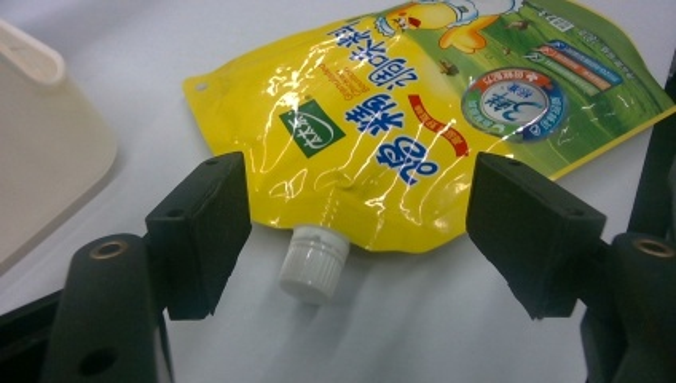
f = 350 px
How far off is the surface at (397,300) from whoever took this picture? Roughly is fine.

13 centimeters.

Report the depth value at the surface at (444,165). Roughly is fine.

14 centimeters.

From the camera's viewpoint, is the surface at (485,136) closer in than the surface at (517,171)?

No.

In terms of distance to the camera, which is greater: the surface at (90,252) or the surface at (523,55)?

The surface at (523,55).

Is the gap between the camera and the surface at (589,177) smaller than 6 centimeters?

No.

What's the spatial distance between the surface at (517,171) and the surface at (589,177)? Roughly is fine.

9 centimeters.

